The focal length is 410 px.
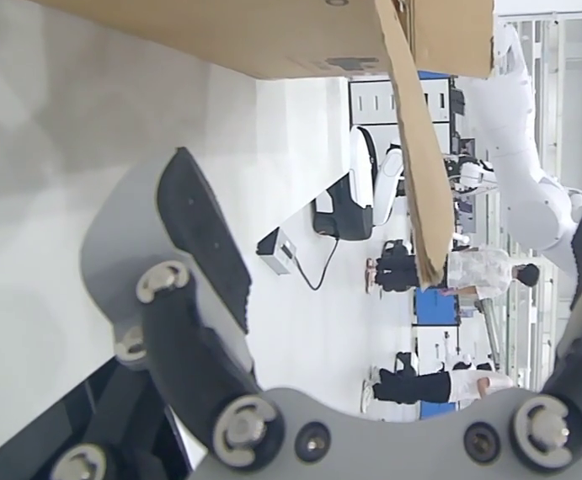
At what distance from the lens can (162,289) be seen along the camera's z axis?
0.089m

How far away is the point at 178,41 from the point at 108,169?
94 mm

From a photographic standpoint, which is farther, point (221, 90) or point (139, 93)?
point (221, 90)

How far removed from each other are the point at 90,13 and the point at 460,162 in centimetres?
231.5

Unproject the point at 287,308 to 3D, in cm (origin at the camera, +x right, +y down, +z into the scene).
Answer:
(-0.6, 34.7, 223.9)

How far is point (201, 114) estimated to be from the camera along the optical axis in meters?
0.333

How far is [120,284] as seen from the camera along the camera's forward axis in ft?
0.309

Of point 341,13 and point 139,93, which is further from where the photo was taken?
point 139,93

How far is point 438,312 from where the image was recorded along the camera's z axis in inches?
234.06

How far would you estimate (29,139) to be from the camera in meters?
0.212

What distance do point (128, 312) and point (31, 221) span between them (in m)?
0.154

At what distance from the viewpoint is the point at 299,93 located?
0.536m

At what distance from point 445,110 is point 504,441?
3.336 metres

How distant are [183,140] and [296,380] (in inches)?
88.33

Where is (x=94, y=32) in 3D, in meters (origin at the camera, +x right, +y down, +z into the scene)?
(-0.108, -0.113, 0.232)

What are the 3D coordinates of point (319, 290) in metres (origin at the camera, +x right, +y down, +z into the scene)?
(0.193, 0.329, 2.763)

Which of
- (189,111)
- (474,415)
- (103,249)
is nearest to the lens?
(474,415)

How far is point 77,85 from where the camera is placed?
229 mm

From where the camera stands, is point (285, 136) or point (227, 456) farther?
point (285, 136)

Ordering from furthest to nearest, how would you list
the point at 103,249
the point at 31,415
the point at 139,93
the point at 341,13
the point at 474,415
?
1. the point at 139,93
2. the point at 31,415
3. the point at 341,13
4. the point at 103,249
5. the point at 474,415

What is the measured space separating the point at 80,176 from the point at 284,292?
6.440 ft

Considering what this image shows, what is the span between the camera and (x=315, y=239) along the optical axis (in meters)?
2.612

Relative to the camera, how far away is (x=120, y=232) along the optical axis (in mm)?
96
